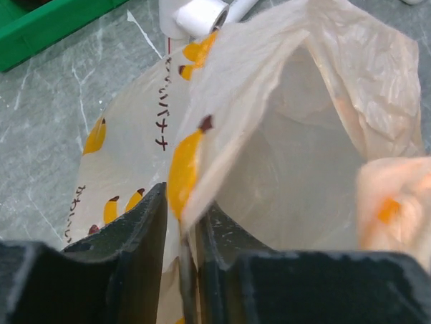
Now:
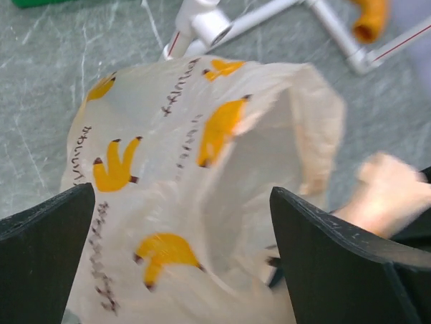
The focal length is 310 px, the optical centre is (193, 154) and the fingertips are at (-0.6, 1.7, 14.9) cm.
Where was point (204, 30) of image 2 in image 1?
[193, 24]
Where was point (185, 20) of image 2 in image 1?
[169, 20]
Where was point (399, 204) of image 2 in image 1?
out of view
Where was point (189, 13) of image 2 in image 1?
[170, 11]
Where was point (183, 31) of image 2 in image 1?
[172, 33]
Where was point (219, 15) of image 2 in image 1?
out of view
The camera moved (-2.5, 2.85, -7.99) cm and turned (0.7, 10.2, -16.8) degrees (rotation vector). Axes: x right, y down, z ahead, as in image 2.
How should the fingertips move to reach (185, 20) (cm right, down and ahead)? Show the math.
In image 1: (169, 20)
Lens distortion: small
Corrected for the turn = (169, 20) rotated by (-0.7, -10.2, 16.8) degrees = (154, 13)
Parallax in x = 154 - 185 = -31 px
Pixels from centre = 154 - 193 = -39 px
Depth = (focal length * move right - pixels from centre * move ahead) / parallax = (310 * (-2.5) - (-39) * (-7.99)) / (-31) = (-775 - 311.61) / (-31) = -1086.61 / (-31) = 35.1 cm
Right of the camera = (x - centre x) * depth / focal length = (185 - 193) * 35.1 / 310 = -0.9 cm
Down from the camera = (y - centre y) * depth / focal length = (20 - 154) * 35.1 / 310 = -15.2 cm
From the fingertips = (right, down, depth) - fingertips = (-0.9, -15.2, 35.1) - (-0.6, 1.7, 14.9) = (-0.3, -16.9, 20.2) cm
Between the fingers? no
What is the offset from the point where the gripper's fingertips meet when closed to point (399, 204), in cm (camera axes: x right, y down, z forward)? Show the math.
In image 1: out of view, so can't triangulate
Depth: about 14.2 cm
Right of the camera: about 9.6 cm
Down from the camera: about 2.3 cm
From the fingertips = (right, down, depth) - fingertips = (9.6, 2.3, 14.2) - (-0.6, 1.7, 14.9) = (10.2, 0.6, -0.7) cm
Between the fingers? no
